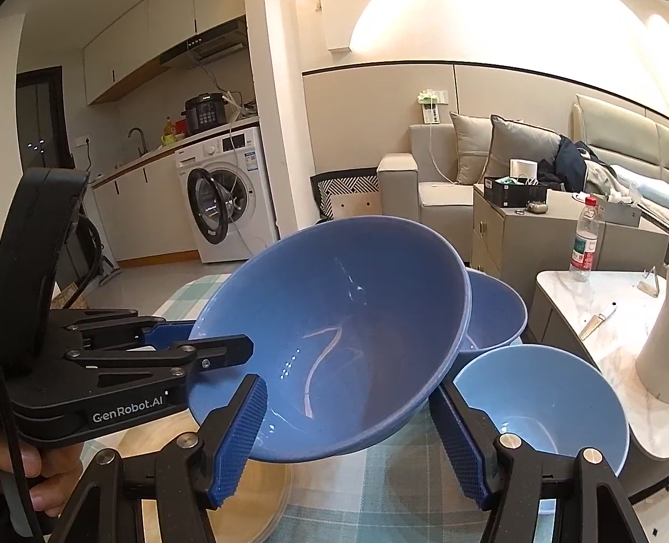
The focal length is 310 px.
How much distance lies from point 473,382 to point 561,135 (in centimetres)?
173.7

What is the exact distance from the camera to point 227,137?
4.904ft

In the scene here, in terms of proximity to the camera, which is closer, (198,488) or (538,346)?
(198,488)

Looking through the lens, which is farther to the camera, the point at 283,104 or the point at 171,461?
the point at 283,104

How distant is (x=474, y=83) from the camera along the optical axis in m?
1.539

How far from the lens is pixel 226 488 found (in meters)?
0.062

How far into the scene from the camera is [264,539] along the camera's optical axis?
0.511ft

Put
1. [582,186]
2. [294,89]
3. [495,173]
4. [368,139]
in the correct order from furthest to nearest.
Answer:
1. [368,139]
2. [294,89]
3. [495,173]
4. [582,186]

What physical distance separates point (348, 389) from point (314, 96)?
2072 mm

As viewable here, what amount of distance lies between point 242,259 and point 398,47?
5.691ft

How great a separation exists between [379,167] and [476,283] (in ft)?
3.635

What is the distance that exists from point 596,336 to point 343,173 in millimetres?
1836

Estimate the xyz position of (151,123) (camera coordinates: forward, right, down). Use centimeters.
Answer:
(200.2, -154.8, -129.3)

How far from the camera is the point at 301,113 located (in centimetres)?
175.9

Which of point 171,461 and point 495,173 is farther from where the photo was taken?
point 495,173

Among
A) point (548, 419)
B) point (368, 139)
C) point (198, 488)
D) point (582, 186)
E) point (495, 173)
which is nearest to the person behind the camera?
point (198, 488)

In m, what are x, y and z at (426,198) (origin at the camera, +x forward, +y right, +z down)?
(1.384, 0.437, -0.360)

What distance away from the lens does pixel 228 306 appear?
19.3 cm

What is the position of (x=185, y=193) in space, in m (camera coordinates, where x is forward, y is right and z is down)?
(1.664, -0.919, -0.500)

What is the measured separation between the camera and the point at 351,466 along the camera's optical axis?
0.760 feet

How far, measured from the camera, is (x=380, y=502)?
195 millimetres

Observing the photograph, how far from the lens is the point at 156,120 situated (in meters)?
1.982

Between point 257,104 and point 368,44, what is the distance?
2.896ft
